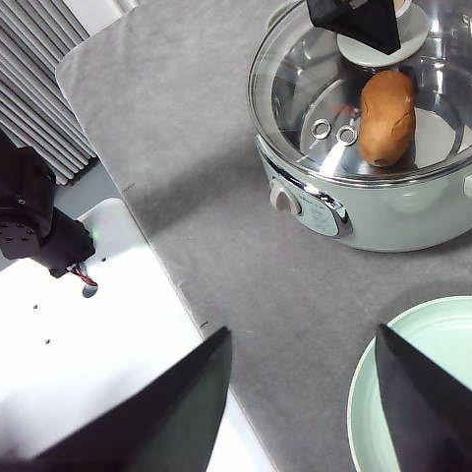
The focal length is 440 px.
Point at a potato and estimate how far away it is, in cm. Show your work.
Position in the image: (387, 95)
Edges: (360, 116), (415, 120)
Apparent size = √((415 − 360)² + (120 − 116)²) = 55 px
Physical size ≈ 4.9 cm
Depth = focal length × physical size ÷ apparent size = 440 × 4.9 ÷ 55 = 39.2 cm
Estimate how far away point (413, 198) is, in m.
0.336
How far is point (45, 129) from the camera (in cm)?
148.3
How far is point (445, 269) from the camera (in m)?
0.423
